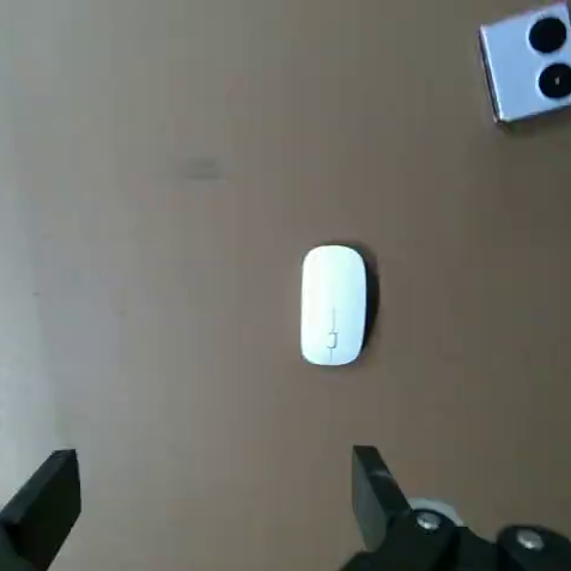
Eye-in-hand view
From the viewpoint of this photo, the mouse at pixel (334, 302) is 418 mm away.
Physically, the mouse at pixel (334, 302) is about 111 mm in length.
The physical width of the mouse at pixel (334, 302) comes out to 60 mm.
